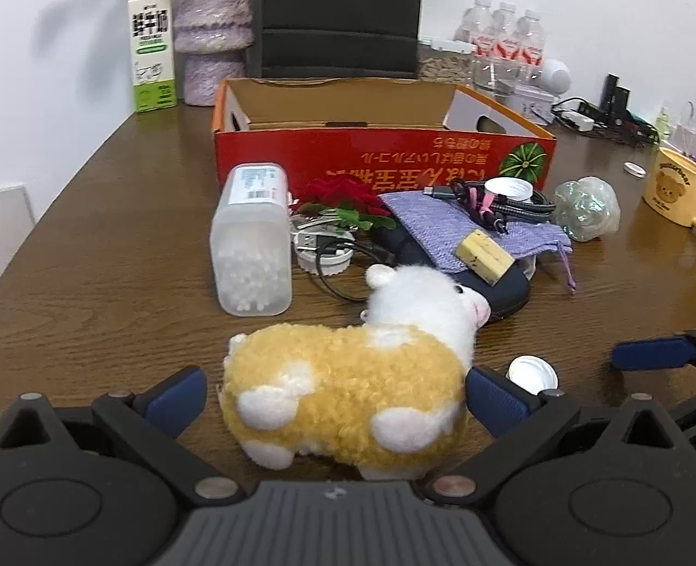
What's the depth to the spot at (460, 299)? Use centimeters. 19.7cm.
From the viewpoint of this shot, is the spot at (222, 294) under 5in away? No
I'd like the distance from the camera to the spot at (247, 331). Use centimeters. Roughly 23.1cm.
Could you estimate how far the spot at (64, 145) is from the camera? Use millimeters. 675mm.
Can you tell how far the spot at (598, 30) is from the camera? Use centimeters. Its depth is about 68.8cm.
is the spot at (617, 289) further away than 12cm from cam Yes
